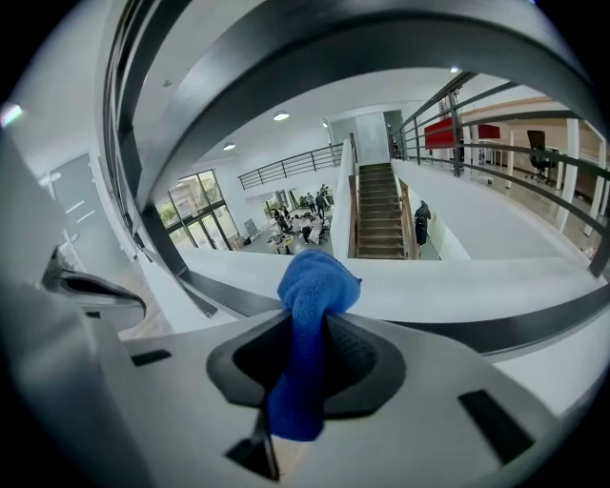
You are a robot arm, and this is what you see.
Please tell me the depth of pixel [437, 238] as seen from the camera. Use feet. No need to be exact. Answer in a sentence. Seen from the camera, pixel [437, 238] lies at a depth of 12ft.
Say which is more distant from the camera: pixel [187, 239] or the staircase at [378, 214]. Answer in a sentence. As for pixel [187, 239] and the staircase at [378, 214], the farther away is pixel [187, 239].
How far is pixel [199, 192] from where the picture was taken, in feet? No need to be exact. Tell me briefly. The estimated depth of pixel [199, 192] from the camera is 19ft.
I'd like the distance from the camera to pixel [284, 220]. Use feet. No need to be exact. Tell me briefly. In camera coordinates, pixel [284, 220] has a depth of 23ft.
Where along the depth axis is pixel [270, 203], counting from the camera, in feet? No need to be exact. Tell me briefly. The photo places pixel [270, 203] at a depth of 34ft.
